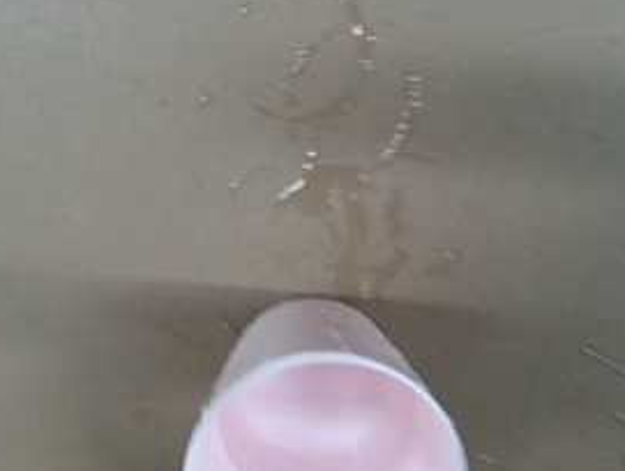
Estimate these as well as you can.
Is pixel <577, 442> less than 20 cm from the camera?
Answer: No
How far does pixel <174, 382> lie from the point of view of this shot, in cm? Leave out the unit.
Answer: 32
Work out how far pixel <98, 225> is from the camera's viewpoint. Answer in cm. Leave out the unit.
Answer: 31
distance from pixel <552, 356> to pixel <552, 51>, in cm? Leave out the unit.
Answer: 11
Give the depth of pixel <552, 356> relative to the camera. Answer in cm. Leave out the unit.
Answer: 33
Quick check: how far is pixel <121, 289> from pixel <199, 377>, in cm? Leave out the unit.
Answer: 4
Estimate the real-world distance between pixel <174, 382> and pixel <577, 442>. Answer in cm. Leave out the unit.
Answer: 15
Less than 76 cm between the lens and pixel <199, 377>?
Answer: Yes
